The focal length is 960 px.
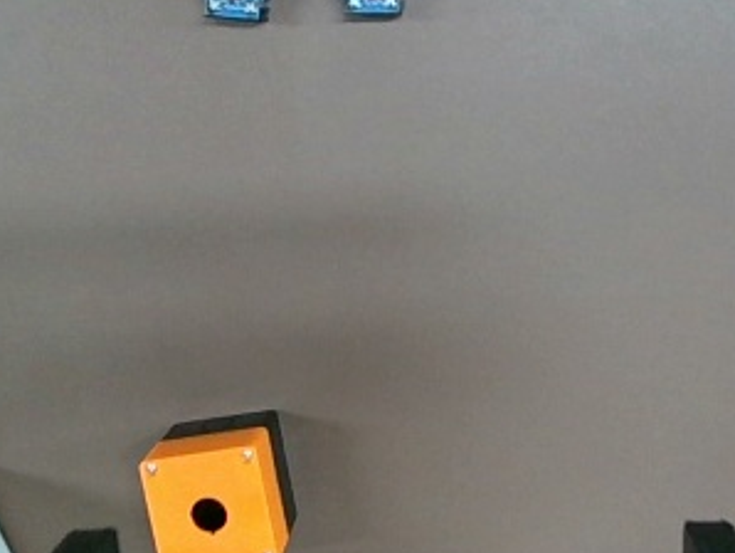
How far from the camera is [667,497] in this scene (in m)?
0.627

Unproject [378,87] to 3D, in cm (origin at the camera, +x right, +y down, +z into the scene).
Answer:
(0.7, -11.8, 59.4)

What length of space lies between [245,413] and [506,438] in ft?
0.566

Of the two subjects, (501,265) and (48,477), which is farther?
(48,477)

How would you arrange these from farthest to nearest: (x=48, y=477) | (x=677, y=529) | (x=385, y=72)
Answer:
(x=48, y=477), (x=677, y=529), (x=385, y=72)

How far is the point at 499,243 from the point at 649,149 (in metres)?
0.112

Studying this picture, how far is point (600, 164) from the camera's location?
587 millimetres

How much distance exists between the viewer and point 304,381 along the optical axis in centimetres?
63.9

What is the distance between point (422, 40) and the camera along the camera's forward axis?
0.585 m

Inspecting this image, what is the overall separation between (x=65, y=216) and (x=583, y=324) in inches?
13.40

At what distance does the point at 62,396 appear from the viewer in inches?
26.00

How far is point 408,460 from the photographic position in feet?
2.107

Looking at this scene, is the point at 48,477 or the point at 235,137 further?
the point at 48,477

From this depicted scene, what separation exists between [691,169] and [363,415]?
26.5cm

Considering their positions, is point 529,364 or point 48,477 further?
point 48,477

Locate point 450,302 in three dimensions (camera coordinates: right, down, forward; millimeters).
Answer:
(54, 16, 617)

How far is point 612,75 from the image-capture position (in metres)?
0.575

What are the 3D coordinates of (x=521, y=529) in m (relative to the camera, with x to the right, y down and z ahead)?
(0.103, 0.168, 0.643)

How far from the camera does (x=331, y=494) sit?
654 mm

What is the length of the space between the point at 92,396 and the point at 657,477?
376 mm

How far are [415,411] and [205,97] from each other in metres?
0.242

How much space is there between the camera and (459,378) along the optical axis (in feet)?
2.055

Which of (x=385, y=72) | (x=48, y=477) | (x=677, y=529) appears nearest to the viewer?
(x=385, y=72)
